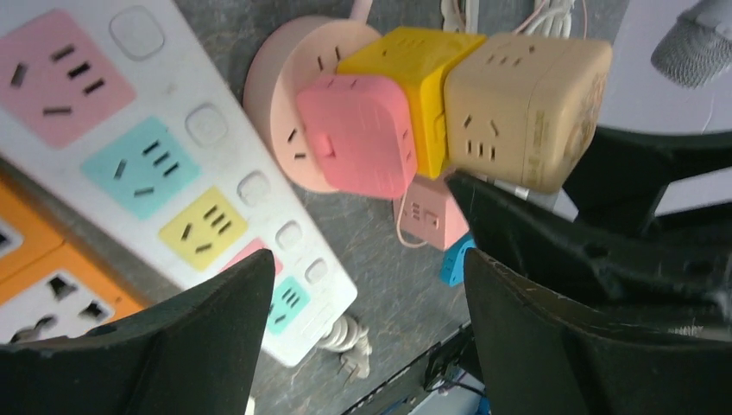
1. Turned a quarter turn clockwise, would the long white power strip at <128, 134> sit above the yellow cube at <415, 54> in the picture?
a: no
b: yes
b
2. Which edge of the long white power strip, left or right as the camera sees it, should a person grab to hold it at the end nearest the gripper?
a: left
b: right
b
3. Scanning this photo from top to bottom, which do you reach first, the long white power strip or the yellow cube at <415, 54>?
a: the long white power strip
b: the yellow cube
b
